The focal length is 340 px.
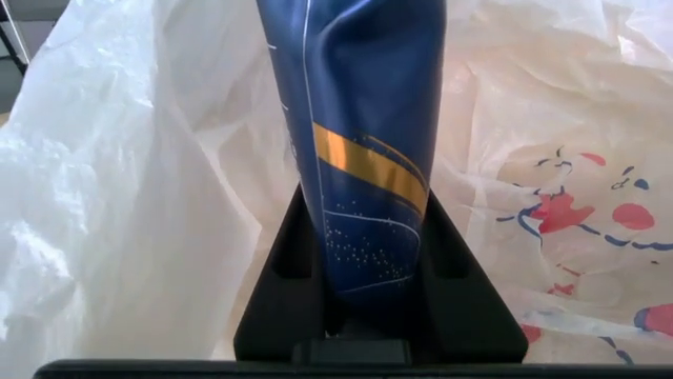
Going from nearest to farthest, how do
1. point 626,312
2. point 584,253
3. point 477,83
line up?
point 626,312 < point 584,253 < point 477,83

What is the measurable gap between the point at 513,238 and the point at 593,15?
112 mm

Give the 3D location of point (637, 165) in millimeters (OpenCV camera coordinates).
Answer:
(166, -15, 185)

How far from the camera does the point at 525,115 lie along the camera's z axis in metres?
0.211

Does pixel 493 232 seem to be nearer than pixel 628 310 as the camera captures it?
No

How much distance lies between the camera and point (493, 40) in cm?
18.0

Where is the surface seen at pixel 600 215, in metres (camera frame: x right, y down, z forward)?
(0.143, 0.012, 0.181)

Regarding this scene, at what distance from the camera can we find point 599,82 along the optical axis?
6.91 inches

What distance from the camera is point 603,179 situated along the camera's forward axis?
19.2cm

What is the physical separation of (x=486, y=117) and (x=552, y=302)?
4.79 inches

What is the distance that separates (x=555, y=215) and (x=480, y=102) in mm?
85

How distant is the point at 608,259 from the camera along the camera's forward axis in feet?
0.535

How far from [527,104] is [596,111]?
1.39 inches

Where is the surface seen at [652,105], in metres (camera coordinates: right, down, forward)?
(0.159, -0.043, 0.169)

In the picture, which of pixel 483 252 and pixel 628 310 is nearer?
pixel 628 310

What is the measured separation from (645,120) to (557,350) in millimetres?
128

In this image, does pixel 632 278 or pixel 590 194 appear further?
pixel 590 194

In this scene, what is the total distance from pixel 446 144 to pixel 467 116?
0.025 metres

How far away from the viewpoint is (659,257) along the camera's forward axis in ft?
0.511

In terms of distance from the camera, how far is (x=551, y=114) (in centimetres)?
20.1

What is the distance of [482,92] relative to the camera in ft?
0.729

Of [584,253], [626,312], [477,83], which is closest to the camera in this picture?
[626,312]

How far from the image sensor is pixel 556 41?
17.0 cm
